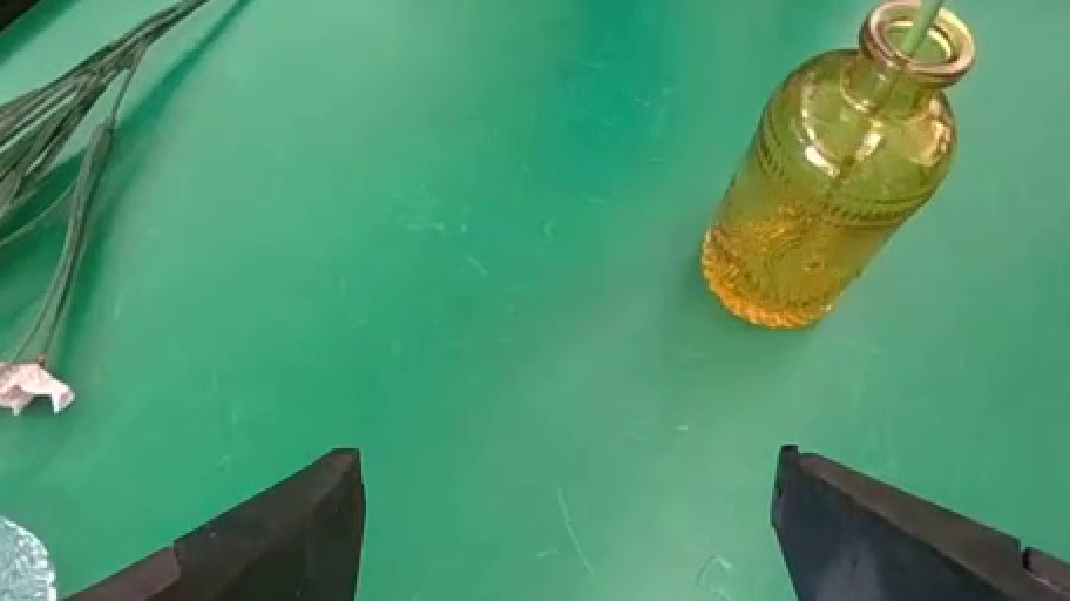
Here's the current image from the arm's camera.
Held up as a printed transparency and seen from its reverse side, which side of the bloom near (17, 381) would the yellow vase be on, right or left? Answer: Left
Which way would you flick the yellow vase, left or right from the camera's view, to shrink its gap to the bloom? Answer: Left
If your eyes travel up the frame, which of the bloom or the yellow vase is the final one they meet? Answer: The yellow vase
